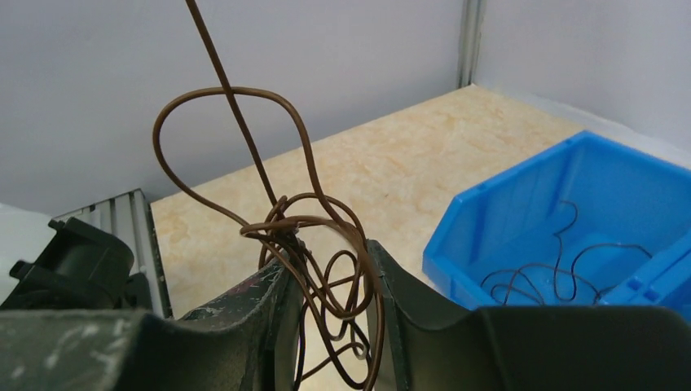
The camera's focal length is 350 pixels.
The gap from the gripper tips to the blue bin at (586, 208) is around 16 in.
